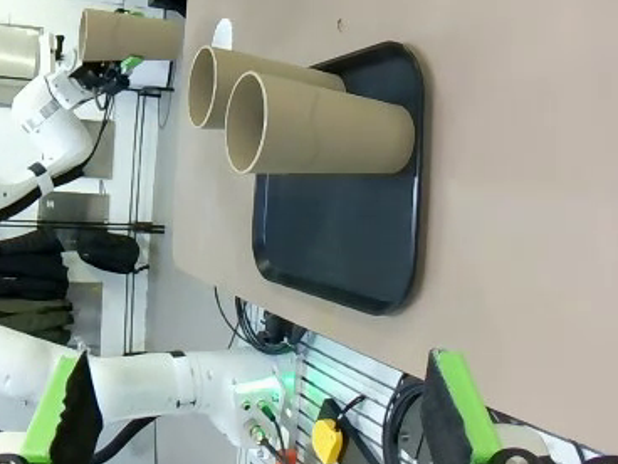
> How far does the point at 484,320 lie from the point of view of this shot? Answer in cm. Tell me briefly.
The z-distance from the camera to the point at 484,320 is 47.3 cm.
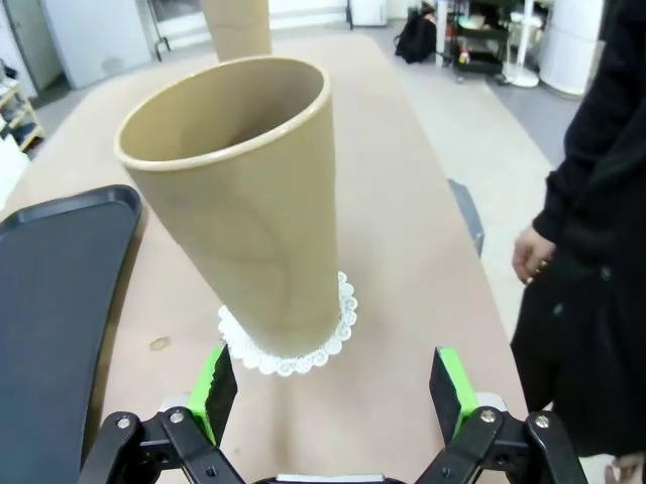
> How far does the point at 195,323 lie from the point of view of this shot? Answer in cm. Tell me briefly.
The z-distance from the camera to the point at 195,323 is 24.9 cm.
